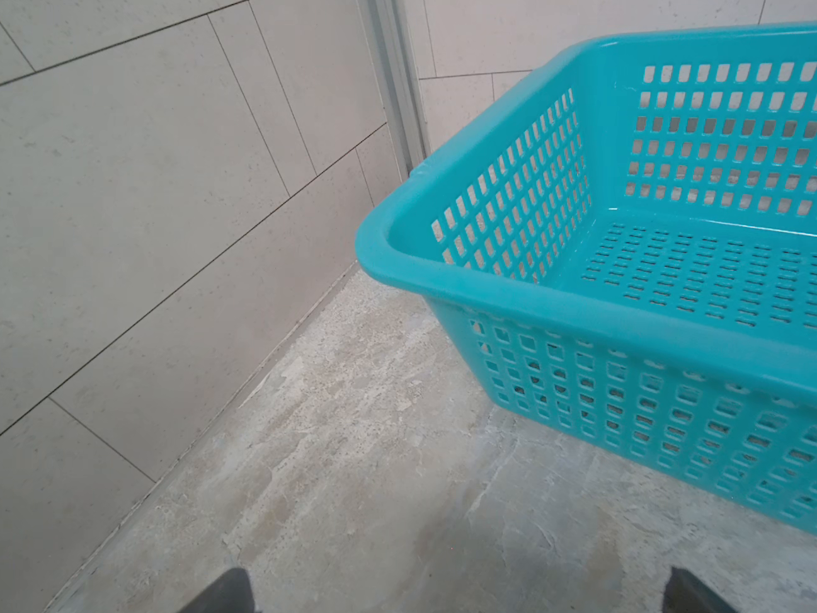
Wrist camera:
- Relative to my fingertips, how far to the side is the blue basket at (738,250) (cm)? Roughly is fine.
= right: 18
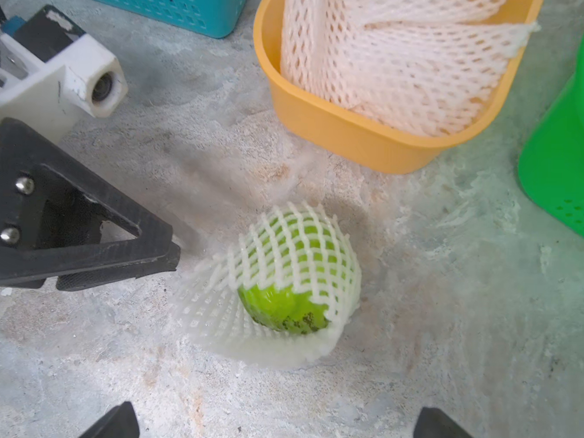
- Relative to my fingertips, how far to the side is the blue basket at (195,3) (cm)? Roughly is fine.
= left: 6
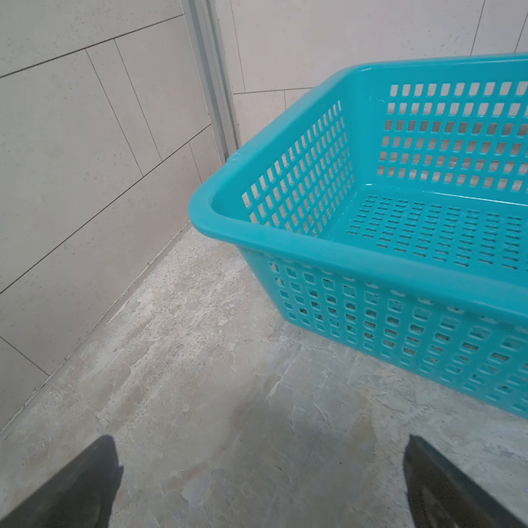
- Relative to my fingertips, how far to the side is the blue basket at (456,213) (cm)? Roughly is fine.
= right: 18
